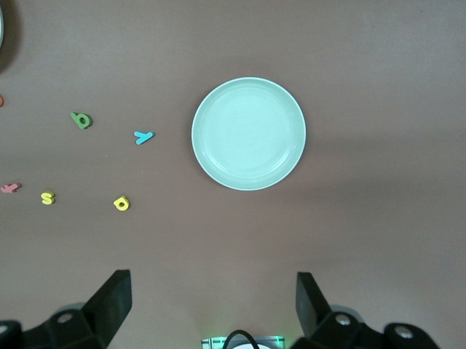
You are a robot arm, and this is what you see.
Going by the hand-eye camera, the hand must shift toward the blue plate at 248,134 up.
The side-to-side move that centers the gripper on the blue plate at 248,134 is 4cm right.
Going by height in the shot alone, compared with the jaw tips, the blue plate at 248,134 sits higher.
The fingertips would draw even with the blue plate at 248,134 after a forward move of 36cm.
